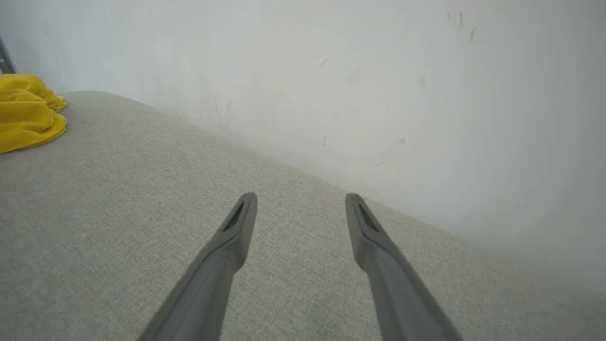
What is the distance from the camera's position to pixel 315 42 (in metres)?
0.33

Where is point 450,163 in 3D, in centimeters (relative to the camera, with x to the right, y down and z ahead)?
(20.4, -0.8, 31.4)

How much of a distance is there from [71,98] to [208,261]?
530mm

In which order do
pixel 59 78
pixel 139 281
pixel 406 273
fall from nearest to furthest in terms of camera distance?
pixel 406 273, pixel 139 281, pixel 59 78

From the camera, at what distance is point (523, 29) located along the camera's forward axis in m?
0.22

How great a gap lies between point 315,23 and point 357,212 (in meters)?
0.32

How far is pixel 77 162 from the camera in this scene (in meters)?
0.24

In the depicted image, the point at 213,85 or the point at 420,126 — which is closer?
the point at 420,126

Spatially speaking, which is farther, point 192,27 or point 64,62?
point 64,62

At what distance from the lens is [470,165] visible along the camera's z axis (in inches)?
11.86

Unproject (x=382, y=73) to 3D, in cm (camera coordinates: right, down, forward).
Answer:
(10.9, -12.7, 30.7)

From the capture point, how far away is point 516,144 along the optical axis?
0.871ft

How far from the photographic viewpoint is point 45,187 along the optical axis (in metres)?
0.20

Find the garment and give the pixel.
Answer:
[26, 113]

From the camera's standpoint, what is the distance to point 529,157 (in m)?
0.27

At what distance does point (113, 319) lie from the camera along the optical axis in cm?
12.9

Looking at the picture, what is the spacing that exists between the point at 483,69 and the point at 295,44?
245 mm

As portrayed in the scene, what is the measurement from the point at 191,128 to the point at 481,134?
0.41 m

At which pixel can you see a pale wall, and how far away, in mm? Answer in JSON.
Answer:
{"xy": [378, 85], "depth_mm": 316}
